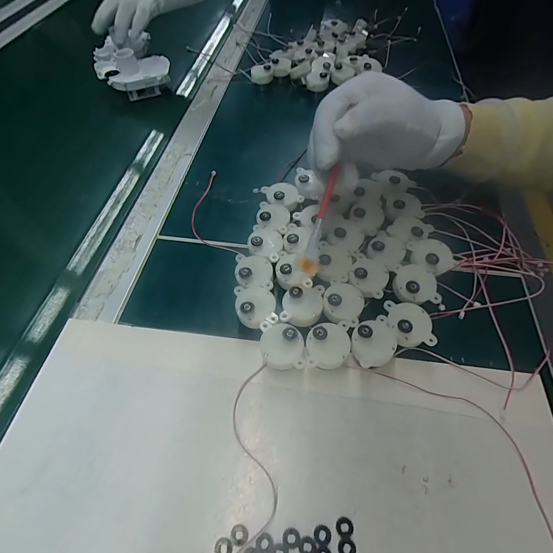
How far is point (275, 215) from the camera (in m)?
0.312
